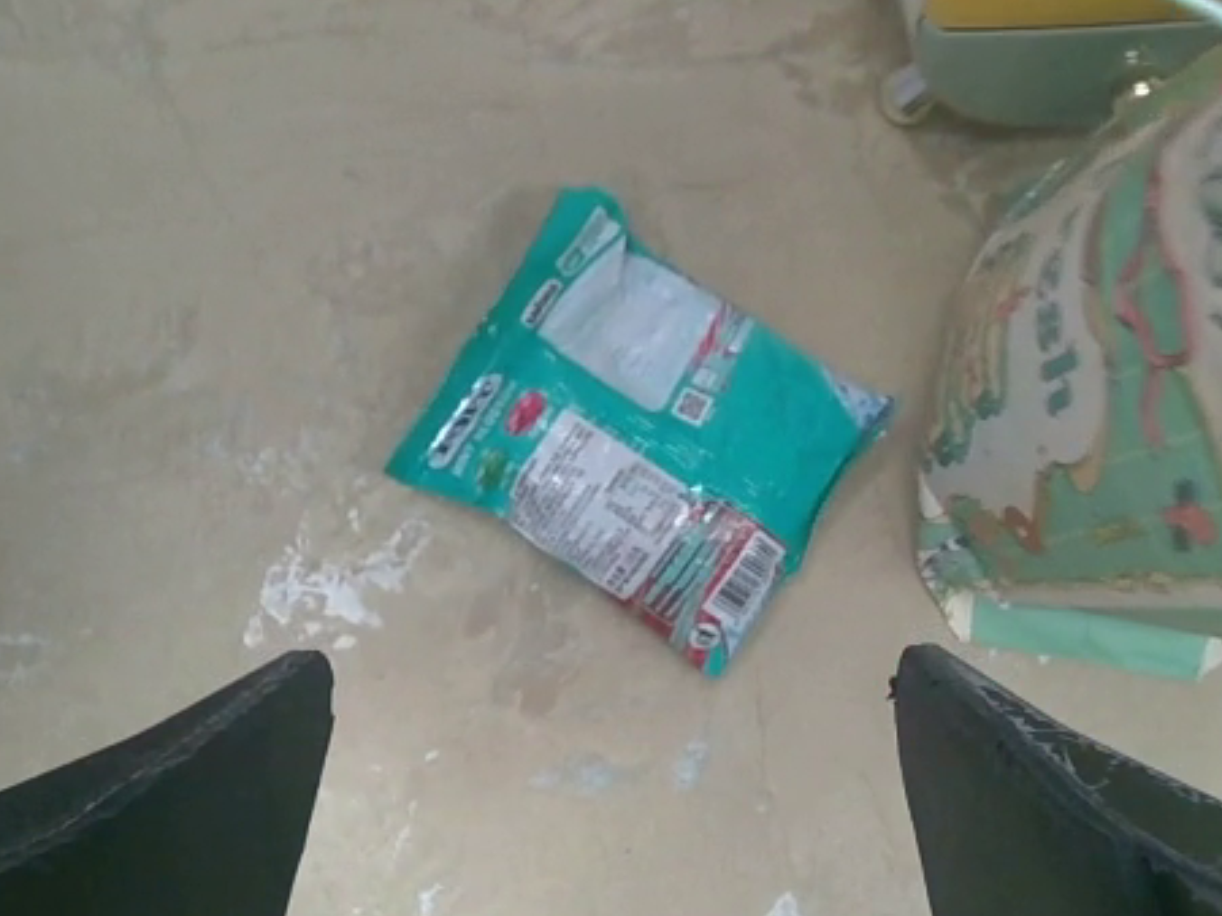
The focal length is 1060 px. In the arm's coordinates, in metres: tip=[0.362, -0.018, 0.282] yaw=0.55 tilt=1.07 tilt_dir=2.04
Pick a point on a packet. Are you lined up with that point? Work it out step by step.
Packet: pixel (621, 415)
Spot straight below the gripper: (536, 720)
Offset right in the picture ≈ 0.027 m
Offset up in the picture ≈ 0.109 m
Picture right, in the arm's axes = (cos(yaw), sin(yaw)) = (cos(0.55), sin(0.55)) = (0.853, 0.523)
Picture up, in the arm's axes = (-sin(yaw), cos(yaw)) = (-0.523, 0.853)
Move = offset right × picture right + offset up × picture up = 0.027 × (0.853, 0.523) + 0.109 × (-0.523, 0.853) = (-0.034, 0.107) m
Target = tip + move = (0.362, -0.018) + (-0.034, 0.107) = (0.328, 0.089) m
Length of the move = √((-0.034)² + 0.107²) = 0.112 m
Lined up (within 0.02 m)? 0.112 ≥ 0.02, so no
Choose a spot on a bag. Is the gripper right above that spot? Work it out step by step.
Bag: pixel (1152, 497)
Spot straight below the gripper: (536, 720)
Offset right in the picture ≈ 0.146 m
Offset up in the picture ≈ 0.051 m
Picture right, in the arm's axes = (cos(yaw), sin(yaw)) = (cos(0.55), sin(0.55)) = (0.853, 0.523)
Picture up, in the arm's axes = (-sin(yaw), cos(yaw)) = (-0.523, 0.853)
Move = offset right × picture right + offset up × picture up = 0.146 × (0.853, 0.523) + 0.051 × (-0.523, 0.853) = (0.098, 0.120) m
Target = tip + move = (0.362, -0.018) + (0.098, 0.120) = (0.460, 0.102) m
Length of the move = √(0.098² + 0.120²) = 0.155 m
Lined up (within 0.02 m)? 0.155 ≥ 0.02, so no
